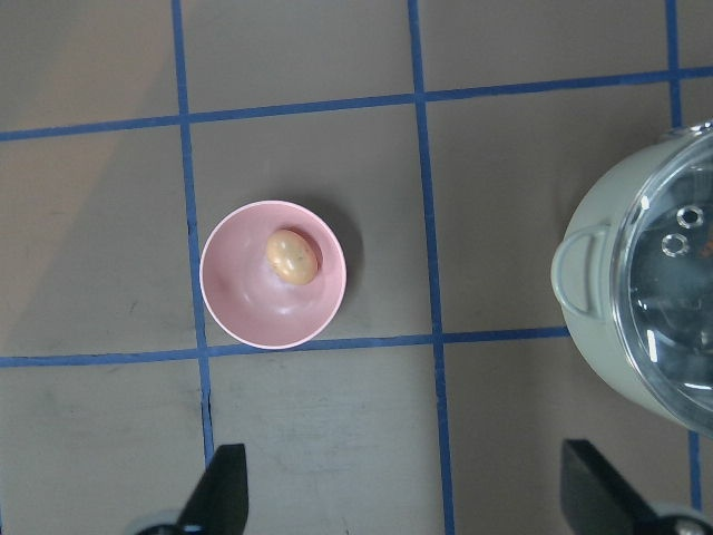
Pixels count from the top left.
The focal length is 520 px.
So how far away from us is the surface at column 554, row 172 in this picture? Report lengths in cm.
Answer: About 49.1 cm from the camera.
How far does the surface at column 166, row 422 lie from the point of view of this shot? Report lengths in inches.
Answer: That's 20.6 in.
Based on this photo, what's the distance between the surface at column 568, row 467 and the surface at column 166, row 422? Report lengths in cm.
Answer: Looks like 47.2 cm.
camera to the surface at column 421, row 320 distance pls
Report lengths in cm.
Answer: The depth is 50.4 cm.
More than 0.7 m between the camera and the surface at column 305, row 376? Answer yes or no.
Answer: No.
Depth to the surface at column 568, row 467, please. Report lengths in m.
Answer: The camera is 0.139 m from the surface at column 568, row 467.
